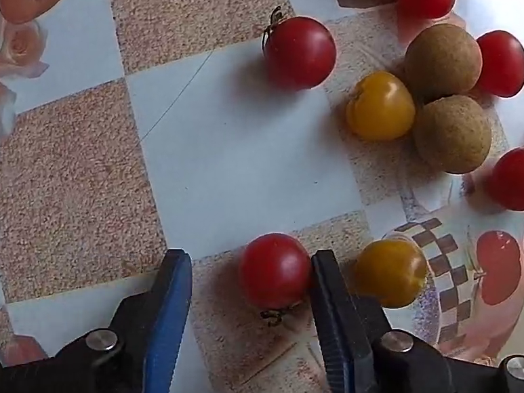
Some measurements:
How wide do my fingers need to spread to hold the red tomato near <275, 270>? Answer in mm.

about 21 mm

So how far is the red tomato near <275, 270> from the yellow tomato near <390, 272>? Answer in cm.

about 3.3 cm

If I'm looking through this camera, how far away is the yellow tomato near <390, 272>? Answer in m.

about 0.109 m

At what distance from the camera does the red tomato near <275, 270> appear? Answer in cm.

about 10.7 cm

